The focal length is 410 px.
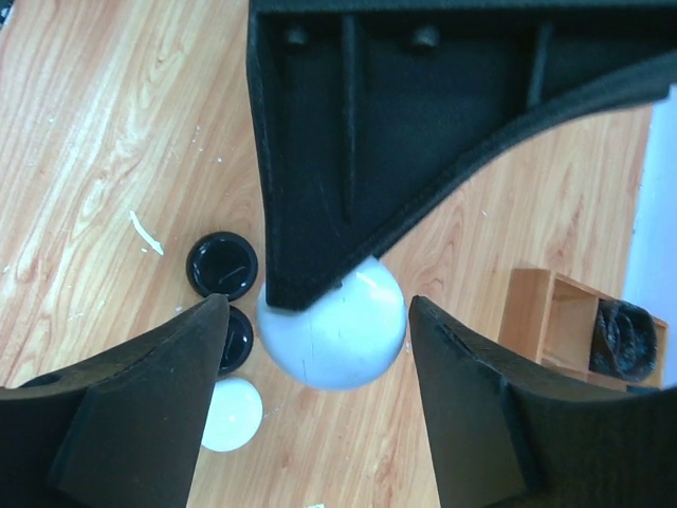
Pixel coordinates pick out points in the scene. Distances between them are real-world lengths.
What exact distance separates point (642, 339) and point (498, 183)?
24.0 centimetres

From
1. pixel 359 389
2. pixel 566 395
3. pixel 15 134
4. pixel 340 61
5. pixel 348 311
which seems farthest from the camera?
pixel 359 389

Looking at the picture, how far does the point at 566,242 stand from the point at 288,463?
0.410 metres

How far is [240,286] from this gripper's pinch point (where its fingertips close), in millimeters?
147

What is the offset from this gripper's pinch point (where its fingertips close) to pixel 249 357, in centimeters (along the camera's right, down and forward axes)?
(-5.8, 5.9, 15.7)

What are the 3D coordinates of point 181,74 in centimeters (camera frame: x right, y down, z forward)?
(-10.7, -12.3, 28.5)

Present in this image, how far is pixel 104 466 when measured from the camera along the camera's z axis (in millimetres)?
70

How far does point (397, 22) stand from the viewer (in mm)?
85

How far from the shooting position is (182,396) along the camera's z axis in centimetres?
10.5

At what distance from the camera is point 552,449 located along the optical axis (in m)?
0.055

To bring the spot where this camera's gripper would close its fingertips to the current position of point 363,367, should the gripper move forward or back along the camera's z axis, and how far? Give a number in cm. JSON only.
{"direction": "back", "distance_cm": 2.2}

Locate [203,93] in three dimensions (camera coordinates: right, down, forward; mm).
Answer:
(-94, -112, 292)

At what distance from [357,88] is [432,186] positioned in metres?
0.028

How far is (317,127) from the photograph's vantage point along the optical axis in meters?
0.103

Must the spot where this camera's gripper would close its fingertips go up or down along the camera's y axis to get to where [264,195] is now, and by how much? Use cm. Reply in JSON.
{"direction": "up", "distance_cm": 3.4}

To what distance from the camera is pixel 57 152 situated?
249 millimetres

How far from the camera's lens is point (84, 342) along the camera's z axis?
0.834 ft

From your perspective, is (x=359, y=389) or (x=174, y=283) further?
(x=359, y=389)

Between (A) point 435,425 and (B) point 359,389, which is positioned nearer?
(A) point 435,425

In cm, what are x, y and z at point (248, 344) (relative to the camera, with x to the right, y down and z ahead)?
(-6.1, 6.5, 28.8)

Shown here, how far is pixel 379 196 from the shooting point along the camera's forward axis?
10.3cm

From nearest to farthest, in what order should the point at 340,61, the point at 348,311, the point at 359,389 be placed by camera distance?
the point at 340,61, the point at 348,311, the point at 359,389

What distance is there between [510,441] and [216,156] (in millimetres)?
276

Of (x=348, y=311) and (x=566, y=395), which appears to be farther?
(x=348, y=311)

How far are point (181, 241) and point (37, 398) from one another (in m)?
0.239

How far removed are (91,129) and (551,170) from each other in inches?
18.74

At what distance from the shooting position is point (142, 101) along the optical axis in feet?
0.892
